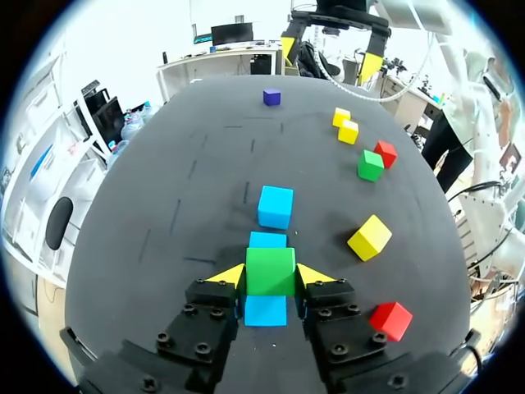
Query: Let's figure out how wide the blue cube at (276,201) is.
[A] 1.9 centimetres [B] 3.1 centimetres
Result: B
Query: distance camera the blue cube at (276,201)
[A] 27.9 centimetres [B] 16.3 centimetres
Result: B
